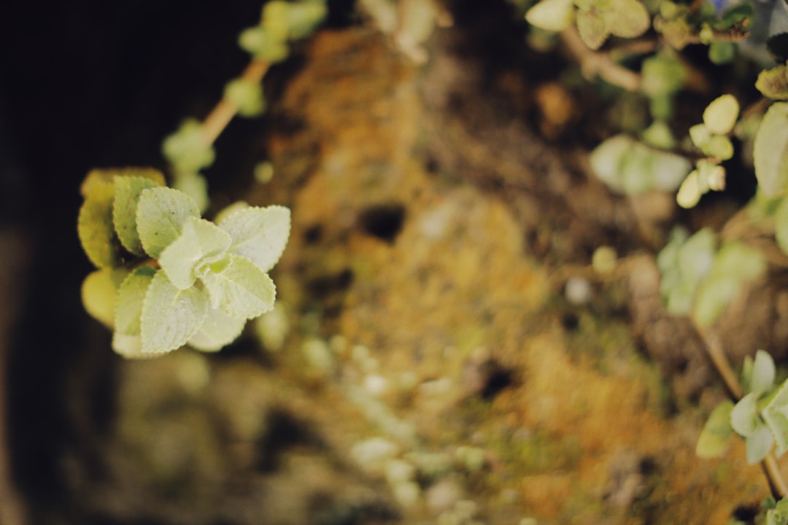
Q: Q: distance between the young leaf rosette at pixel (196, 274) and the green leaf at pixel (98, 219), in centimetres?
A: 2.4 centimetres
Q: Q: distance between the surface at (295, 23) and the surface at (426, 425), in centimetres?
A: 11.2 centimetres
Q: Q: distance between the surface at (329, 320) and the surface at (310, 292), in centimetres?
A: 0.9 centimetres
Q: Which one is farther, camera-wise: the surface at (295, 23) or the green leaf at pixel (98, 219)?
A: the surface at (295, 23)
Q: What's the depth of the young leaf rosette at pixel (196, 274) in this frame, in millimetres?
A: 89 millimetres
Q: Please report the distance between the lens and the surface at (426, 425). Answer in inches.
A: 5.7 inches
